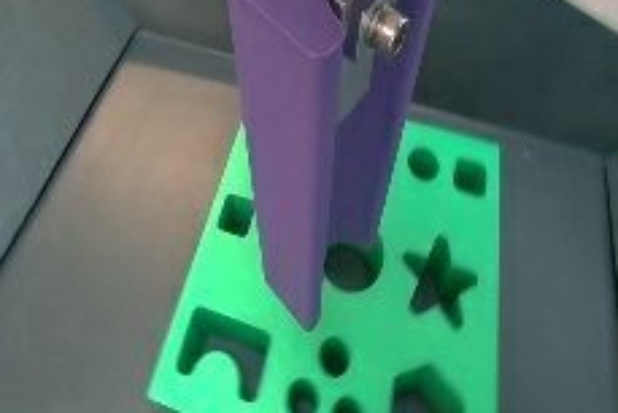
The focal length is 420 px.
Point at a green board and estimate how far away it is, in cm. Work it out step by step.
Location: (392, 373)
Edges: (176, 313), (497, 313)
Apparent size = 497 - 176 = 321 px
True size ≈ 23.6 cm
Depth = focal length · true size / apparent size = 420 · 23.6 / 321 = 30.9 cm
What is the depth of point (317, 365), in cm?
29.4
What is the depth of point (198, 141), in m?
0.449
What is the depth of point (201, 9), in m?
0.487
